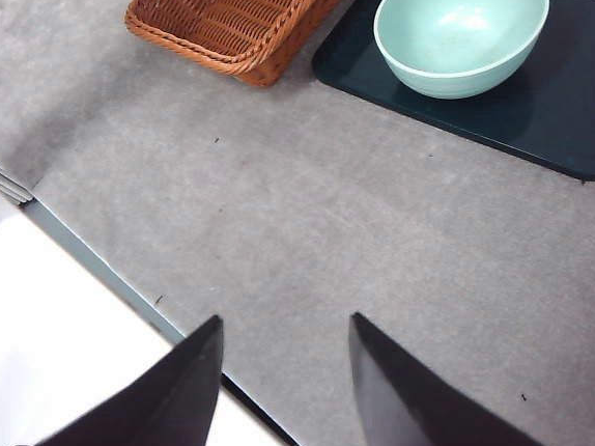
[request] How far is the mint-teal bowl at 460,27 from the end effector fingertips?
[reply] Distance from the fingertips to the mint-teal bowl at 460,27: 14.2 inches.
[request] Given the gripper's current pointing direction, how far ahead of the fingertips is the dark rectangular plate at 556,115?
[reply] The fingertips would draw even with the dark rectangular plate at 556,115 after a forward move of 9.5 inches.
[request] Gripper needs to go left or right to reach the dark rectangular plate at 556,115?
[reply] To reach the dark rectangular plate at 556,115, the hand has to go right.
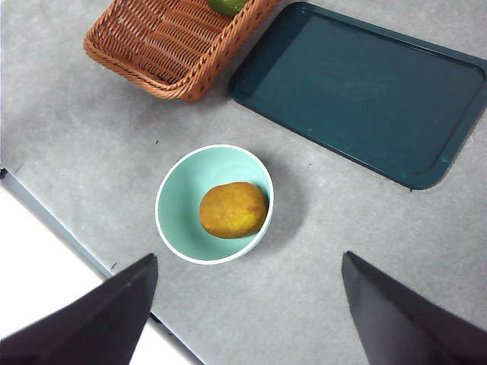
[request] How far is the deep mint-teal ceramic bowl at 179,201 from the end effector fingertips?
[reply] Distance from the fingertips to the deep mint-teal ceramic bowl at 179,201: 9.5 inches.
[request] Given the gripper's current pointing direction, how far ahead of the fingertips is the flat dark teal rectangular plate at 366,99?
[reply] The fingertips would draw even with the flat dark teal rectangular plate at 366,99 after a forward move of 11.2 inches.
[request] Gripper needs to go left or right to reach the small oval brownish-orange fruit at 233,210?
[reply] To reach the small oval brownish-orange fruit at 233,210, the hand has to go left.
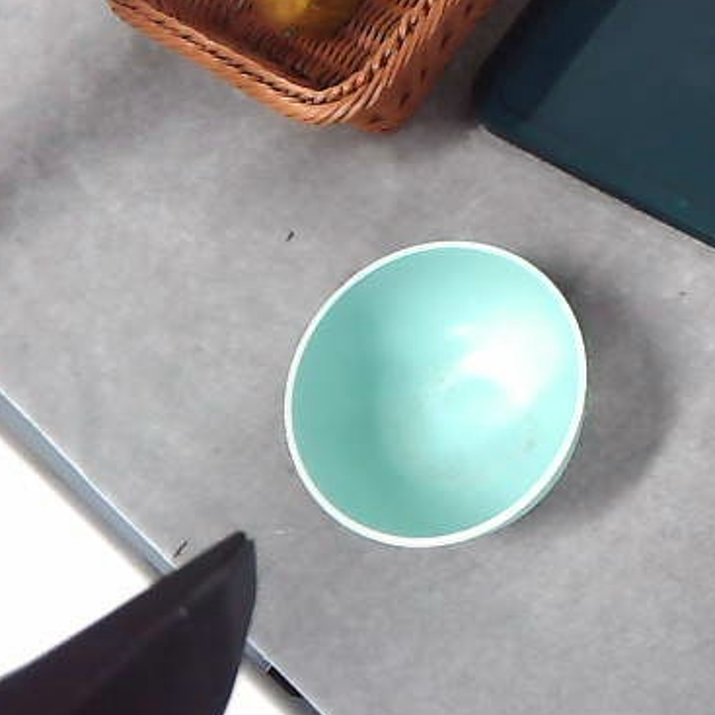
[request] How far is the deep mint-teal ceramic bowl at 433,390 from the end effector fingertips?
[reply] Distance from the fingertips to the deep mint-teal ceramic bowl at 433,390: 10.4 inches.
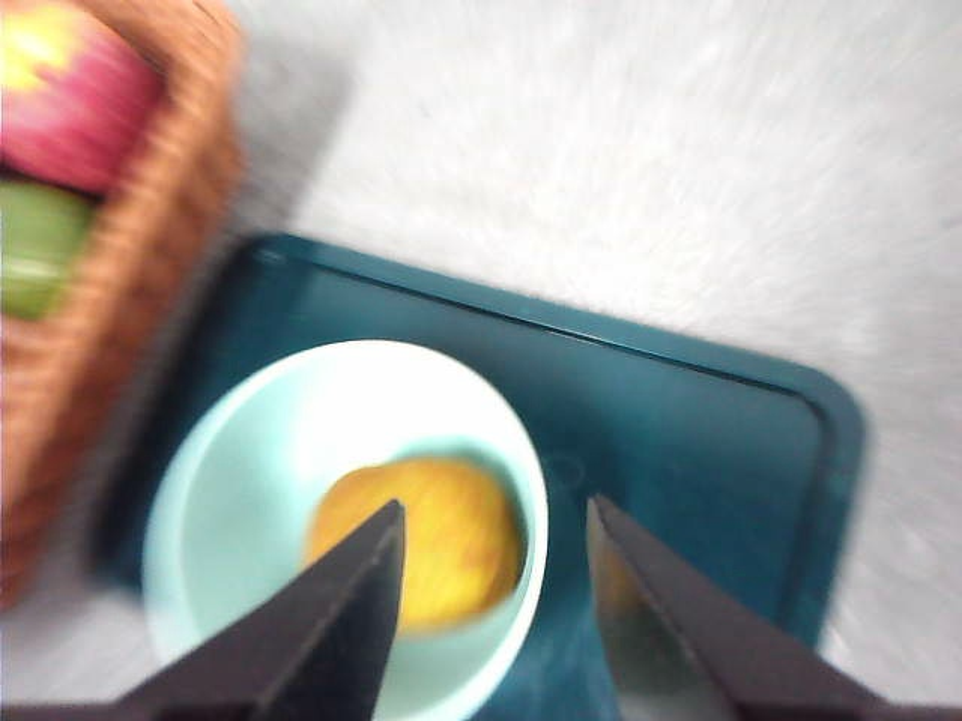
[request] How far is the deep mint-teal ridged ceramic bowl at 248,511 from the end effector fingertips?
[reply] Distance from the fingertips to the deep mint-teal ridged ceramic bowl at 248,511: 5.5 inches.
